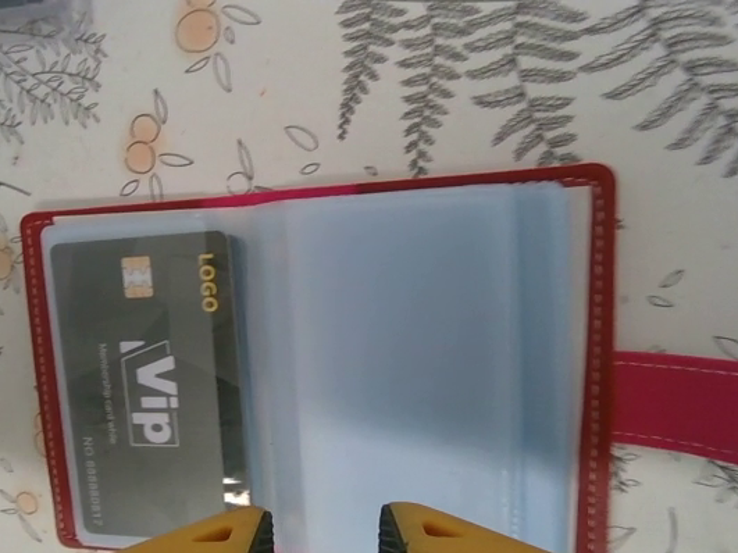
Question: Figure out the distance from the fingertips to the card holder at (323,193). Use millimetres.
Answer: ~84 millimetres

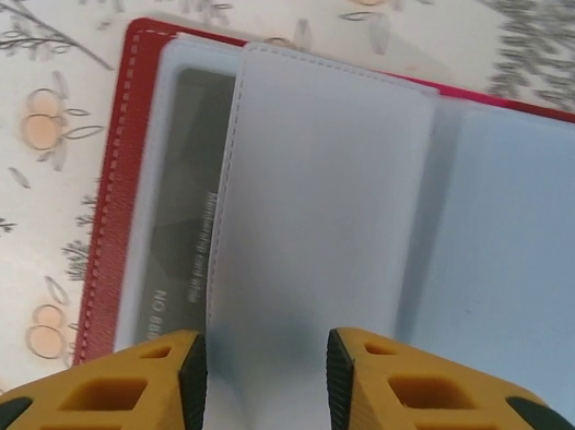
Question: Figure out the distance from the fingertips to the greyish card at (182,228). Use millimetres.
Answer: ~40 millimetres

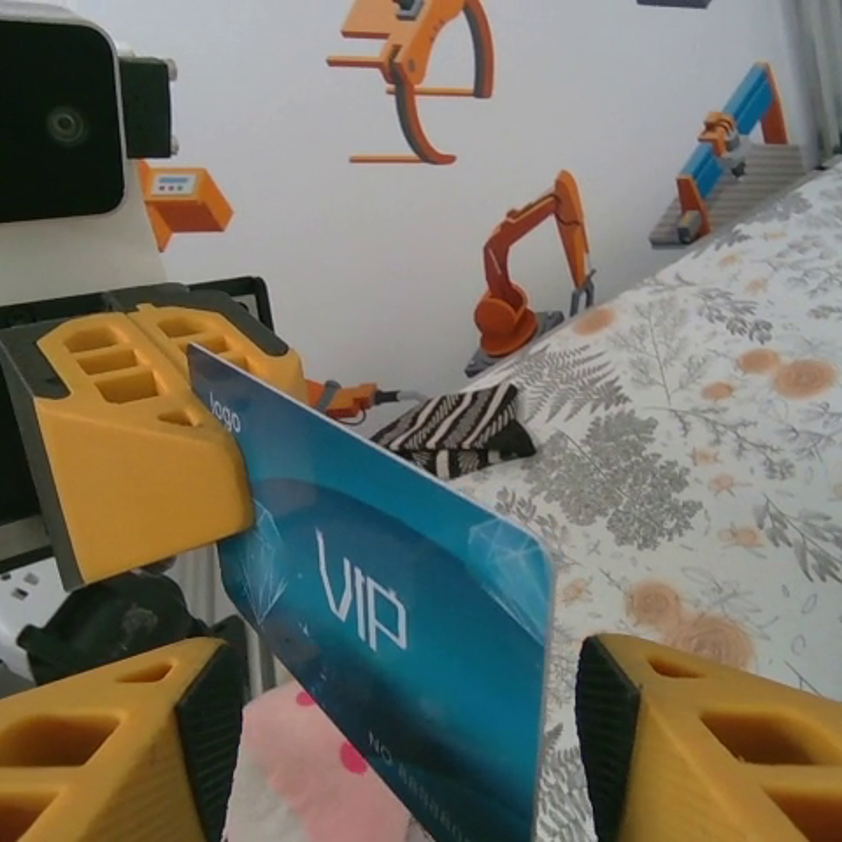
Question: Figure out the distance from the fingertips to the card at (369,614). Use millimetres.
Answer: ~10 millimetres

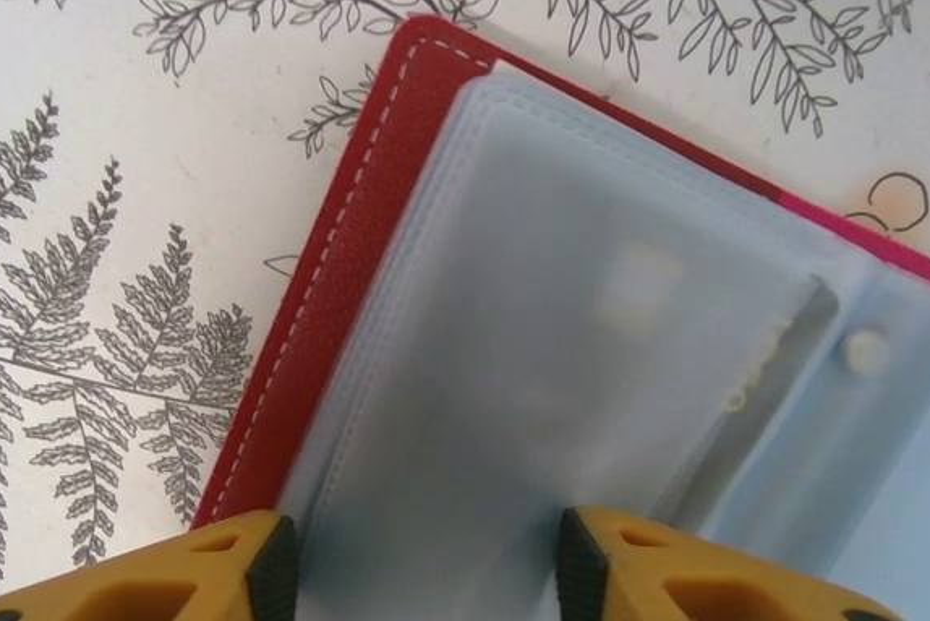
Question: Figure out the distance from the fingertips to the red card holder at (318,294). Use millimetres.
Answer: ~40 millimetres

